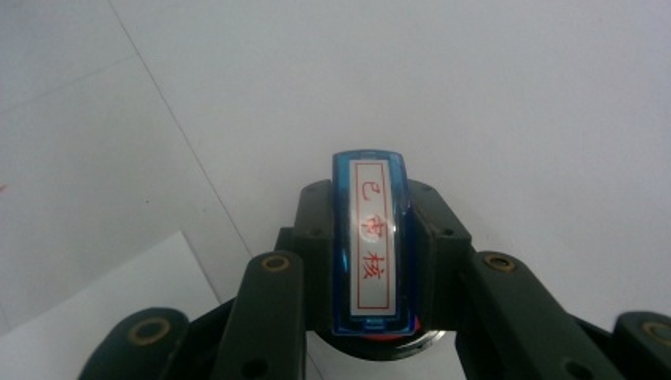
Q1. please estimate depth for the spot at (x=356, y=190)
Give it in cm. No need to be exact.
A1. 9

Q2. Which is closer to where the photo was taken from, the blue stamp at (x=372, y=236) or the spot at (x=127, y=141)?
A2. blue stamp at (x=372, y=236)

Q3. Depth ordering question: the spot at (x=388, y=72) in front of the spot at (x=41, y=336) relative to the camera?
A3. no

Q4. Camera distance of the spot at (x=132, y=228)? Give it in cm. No need to be exact.
A4. 15

Q5. What's the camera depth reading for the spot at (x=252, y=106)? Give it in cm. No need to be exact.
A5. 17

